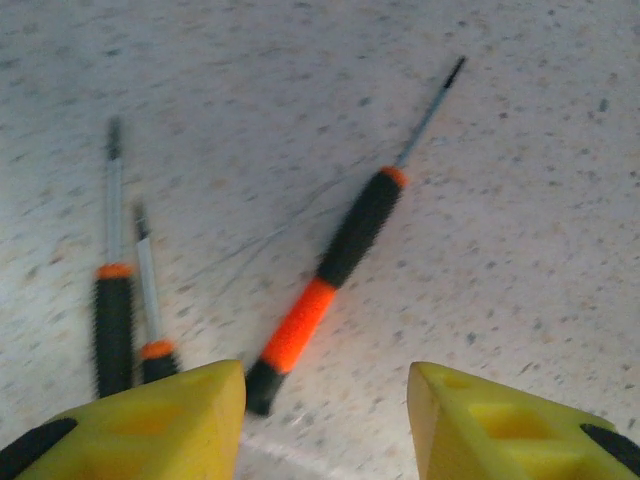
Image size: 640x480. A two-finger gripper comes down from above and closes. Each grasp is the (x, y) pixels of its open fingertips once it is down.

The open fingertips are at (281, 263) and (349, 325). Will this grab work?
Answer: Yes

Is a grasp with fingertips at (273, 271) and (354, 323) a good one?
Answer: Yes

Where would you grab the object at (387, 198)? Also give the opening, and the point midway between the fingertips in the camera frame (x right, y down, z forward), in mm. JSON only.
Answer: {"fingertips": [[281, 261], [362, 312]], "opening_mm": 34, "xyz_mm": [1, 17, 138]}

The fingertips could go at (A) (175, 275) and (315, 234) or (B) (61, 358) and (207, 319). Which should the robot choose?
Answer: B

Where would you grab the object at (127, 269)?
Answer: [[61, 340], [194, 299]]

